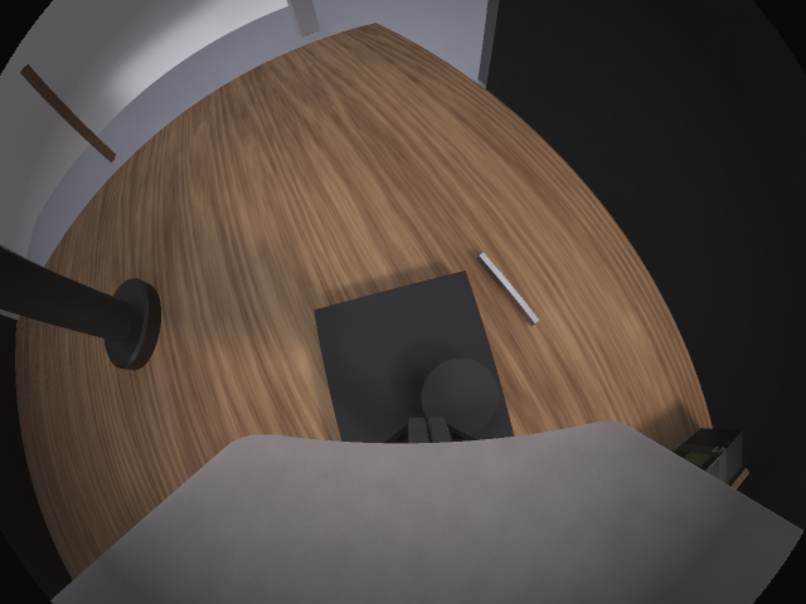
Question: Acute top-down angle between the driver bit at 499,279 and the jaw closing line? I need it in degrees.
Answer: 54

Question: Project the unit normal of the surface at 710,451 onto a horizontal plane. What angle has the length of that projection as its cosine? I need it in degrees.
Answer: 0

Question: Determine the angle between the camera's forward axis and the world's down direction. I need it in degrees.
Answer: 16

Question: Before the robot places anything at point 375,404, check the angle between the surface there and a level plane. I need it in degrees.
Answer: 0

